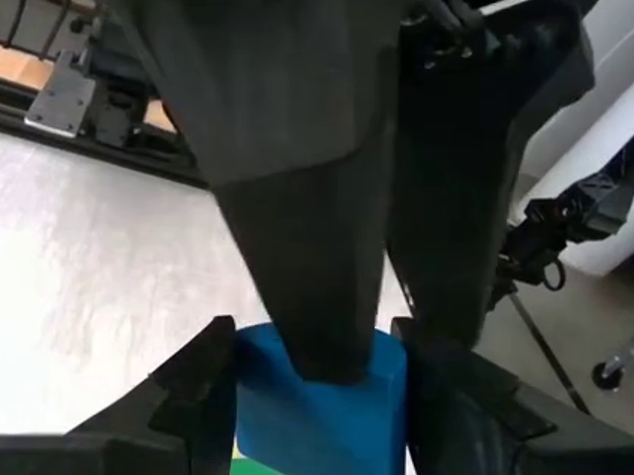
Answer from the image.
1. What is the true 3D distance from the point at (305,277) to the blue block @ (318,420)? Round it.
About 0.03m
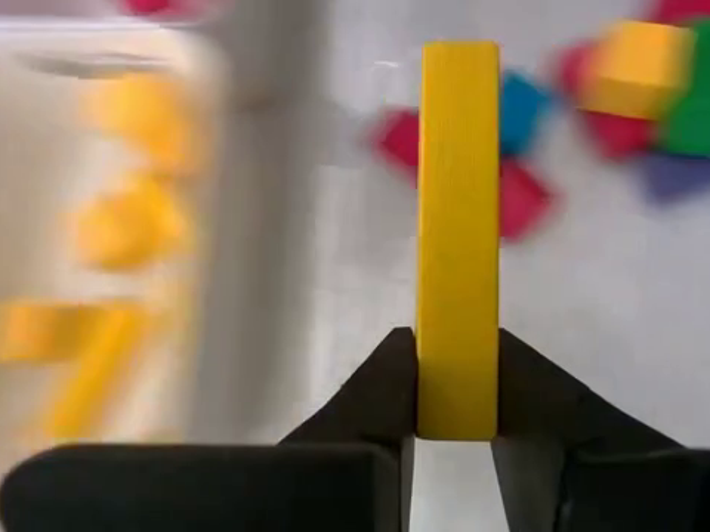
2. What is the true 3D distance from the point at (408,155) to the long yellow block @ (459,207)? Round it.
About 0.16m
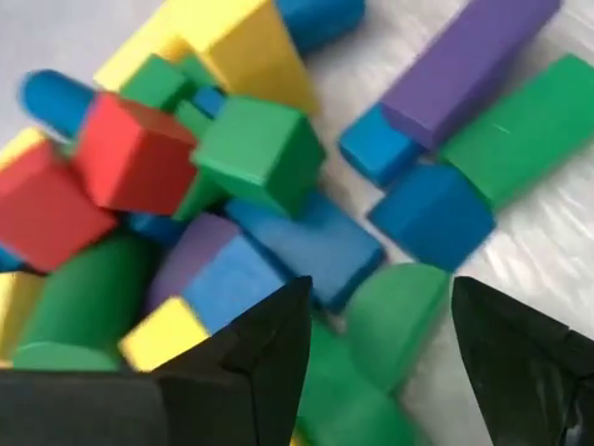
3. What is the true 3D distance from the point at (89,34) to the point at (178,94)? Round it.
About 0.15m
